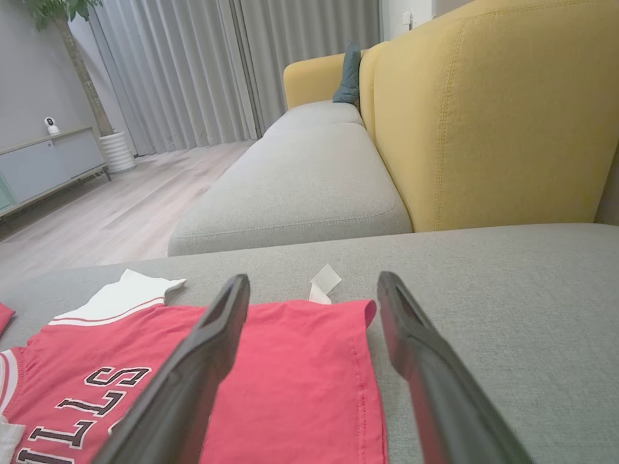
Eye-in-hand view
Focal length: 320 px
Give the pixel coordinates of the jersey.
(295, 361)
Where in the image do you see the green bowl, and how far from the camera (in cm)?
I can't tell, because I don't see any green bowl.
